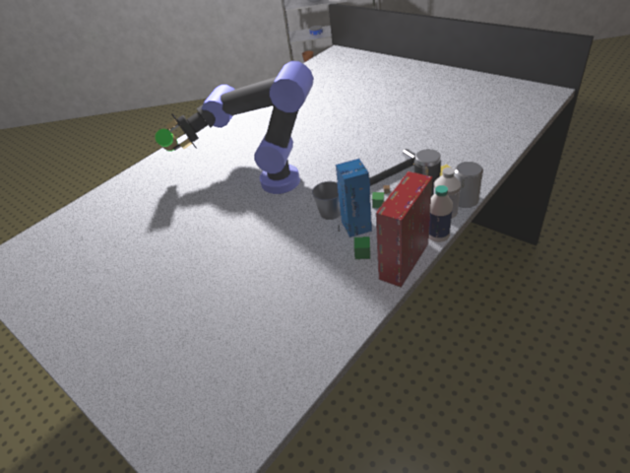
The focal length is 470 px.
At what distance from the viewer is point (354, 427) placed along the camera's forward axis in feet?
5.555

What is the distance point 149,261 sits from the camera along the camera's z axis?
1303 mm

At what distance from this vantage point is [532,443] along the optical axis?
5.176 feet

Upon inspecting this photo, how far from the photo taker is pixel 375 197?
133.8cm

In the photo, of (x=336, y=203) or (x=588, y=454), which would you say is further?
(x=588, y=454)

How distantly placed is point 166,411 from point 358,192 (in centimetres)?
66.2

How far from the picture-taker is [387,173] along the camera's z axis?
143.5 centimetres

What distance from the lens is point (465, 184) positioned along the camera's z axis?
125.3 centimetres

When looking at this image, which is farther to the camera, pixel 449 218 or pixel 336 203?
pixel 336 203

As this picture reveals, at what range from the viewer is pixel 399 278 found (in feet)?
3.629

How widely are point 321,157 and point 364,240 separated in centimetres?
48.7

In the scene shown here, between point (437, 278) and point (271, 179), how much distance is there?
3.454 feet

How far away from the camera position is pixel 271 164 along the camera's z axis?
4.577 ft

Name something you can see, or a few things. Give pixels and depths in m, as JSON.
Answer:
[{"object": "bottle", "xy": [440, 215], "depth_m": 1.161}, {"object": "cup", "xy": [330, 206], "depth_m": 1.296}, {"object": "box", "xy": [404, 228], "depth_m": 1.011}]

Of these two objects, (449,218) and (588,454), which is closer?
(449,218)

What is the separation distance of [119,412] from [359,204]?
28.50 inches

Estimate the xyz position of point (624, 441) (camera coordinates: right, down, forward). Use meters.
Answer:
(1.018, 0.675, 1.547)

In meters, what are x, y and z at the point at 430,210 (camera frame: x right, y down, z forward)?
(0.288, -0.065, 1.171)
